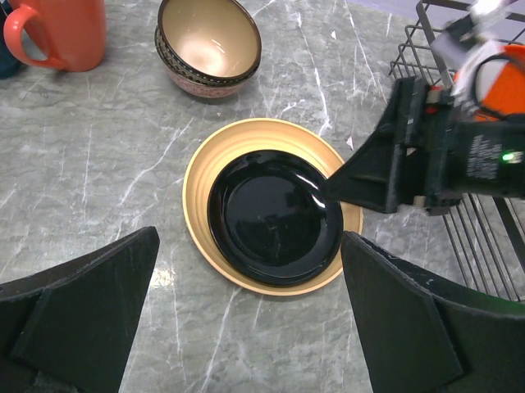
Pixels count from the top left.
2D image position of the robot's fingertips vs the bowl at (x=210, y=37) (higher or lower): lower
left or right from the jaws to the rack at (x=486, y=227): right
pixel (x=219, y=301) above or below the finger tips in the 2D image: below
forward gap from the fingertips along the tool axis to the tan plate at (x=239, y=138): 20.6 cm
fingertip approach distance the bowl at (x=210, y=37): 30.8 cm
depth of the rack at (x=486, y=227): 44.9 cm
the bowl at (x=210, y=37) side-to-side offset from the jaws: left 5.9 cm
